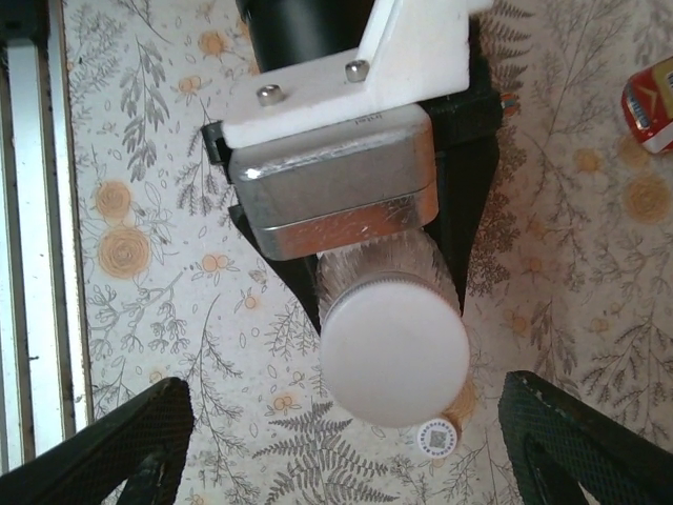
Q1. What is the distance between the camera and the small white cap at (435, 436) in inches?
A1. 11.5 inches

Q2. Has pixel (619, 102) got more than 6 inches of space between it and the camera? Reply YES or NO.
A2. YES

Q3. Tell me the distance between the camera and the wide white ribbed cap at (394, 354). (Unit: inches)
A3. 4.0 inches

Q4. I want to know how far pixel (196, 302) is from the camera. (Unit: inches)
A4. 12.0 inches

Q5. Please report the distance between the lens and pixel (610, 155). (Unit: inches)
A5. 12.5 inches

